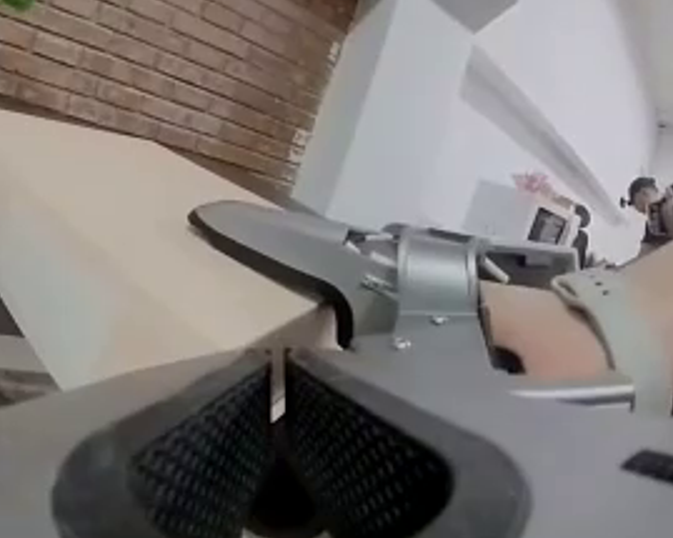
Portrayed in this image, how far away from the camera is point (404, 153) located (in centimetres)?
121.0

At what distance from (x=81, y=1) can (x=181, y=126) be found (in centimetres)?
41.6

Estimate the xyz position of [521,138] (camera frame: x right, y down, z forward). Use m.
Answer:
(1.099, -0.698, 2.043)

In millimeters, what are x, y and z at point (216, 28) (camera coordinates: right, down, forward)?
(-314, -632, 832)

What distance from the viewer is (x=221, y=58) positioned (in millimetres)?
881

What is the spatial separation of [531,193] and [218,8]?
1.311 meters

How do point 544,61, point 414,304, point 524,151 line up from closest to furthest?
point 414,304
point 544,61
point 524,151

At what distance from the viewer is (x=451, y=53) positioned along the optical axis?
116.1cm

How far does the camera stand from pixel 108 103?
760 mm

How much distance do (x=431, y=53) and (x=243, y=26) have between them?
0.627 m

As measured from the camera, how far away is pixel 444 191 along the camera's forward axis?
173.6cm

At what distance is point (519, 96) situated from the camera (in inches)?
64.94

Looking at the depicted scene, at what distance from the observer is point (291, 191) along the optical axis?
123.1 cm

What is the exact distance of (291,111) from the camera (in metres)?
1.098

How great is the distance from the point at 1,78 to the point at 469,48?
1472mm

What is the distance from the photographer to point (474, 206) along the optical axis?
1649mm

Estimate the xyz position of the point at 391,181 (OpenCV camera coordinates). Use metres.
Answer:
(0.185, -0.281, 1.227)

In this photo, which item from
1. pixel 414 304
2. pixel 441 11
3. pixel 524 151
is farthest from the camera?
pixel 524 151

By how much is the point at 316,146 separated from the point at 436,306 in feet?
3.551

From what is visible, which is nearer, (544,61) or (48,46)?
(48,46)

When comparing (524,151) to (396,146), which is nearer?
(396,146)

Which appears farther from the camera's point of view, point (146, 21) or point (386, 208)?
point (386, 208)

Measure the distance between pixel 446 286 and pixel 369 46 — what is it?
108.7 centimetres
